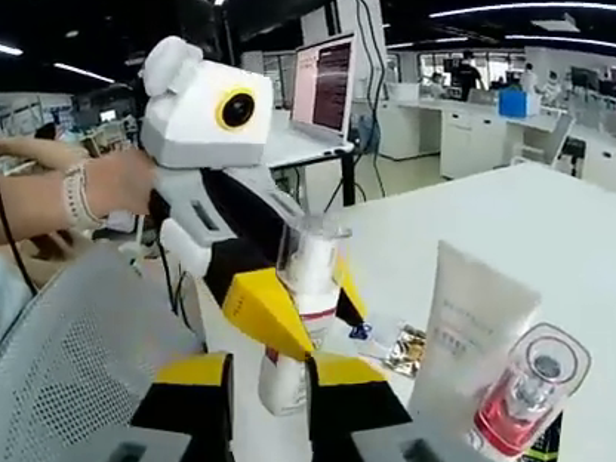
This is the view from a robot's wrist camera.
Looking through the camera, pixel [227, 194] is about 20.1 centimetres away.
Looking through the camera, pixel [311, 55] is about 71.1 centimetres away.
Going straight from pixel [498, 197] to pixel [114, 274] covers 76.6 centimetres.
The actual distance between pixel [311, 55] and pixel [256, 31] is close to 21.9 centimetres.
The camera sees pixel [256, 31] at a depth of 77.7 centimetres.
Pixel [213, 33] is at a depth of 139.0 centimetres.
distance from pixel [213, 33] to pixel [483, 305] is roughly 177.4 centimetres
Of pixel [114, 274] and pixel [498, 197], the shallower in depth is pixel [114, 274].
